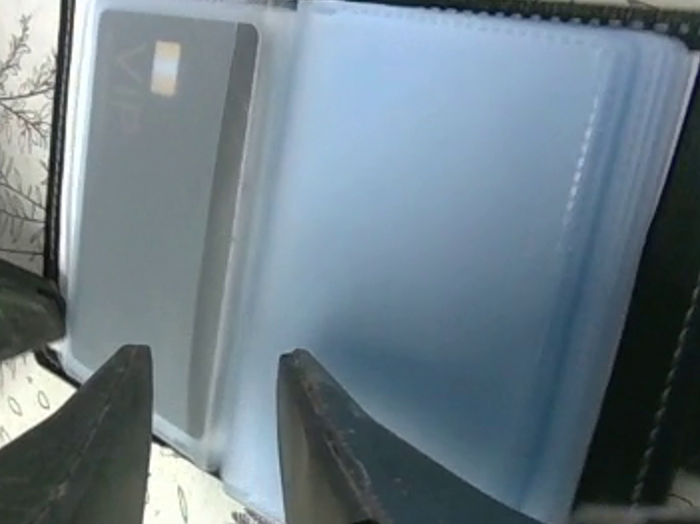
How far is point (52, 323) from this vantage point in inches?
8.18

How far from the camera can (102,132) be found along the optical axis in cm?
19.7

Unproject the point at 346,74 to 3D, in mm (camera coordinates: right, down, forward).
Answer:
(-1, -33, 154)

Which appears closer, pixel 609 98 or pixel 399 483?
pixel 399 483

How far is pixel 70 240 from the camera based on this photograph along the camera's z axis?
0.209 meters

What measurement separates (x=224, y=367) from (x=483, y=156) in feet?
0.232

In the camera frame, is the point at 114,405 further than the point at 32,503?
Yes

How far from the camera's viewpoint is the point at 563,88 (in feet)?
0.428

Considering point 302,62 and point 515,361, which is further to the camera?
point 302,62

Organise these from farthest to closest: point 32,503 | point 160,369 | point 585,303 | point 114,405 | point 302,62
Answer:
point 160,369 > point 302,62 > point 585,303 > point 114,405 > point 32,503

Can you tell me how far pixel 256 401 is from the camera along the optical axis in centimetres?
17.1

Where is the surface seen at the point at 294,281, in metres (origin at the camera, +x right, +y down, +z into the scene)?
(-0.011, 0.004, 0.163)

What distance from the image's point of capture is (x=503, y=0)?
146 mm

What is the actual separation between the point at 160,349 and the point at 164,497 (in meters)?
0.039

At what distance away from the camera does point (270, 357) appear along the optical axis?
16.7 cm

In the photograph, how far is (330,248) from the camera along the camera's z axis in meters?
0.157

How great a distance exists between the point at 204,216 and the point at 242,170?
0.014m

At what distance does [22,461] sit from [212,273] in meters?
0.090

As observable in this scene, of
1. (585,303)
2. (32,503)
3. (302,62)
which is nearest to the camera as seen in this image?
(32,503)

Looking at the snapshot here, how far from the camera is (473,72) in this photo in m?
0.139

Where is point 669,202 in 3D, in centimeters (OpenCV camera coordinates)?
(4.3, -0.8, 12.6)

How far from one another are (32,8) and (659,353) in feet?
0.606
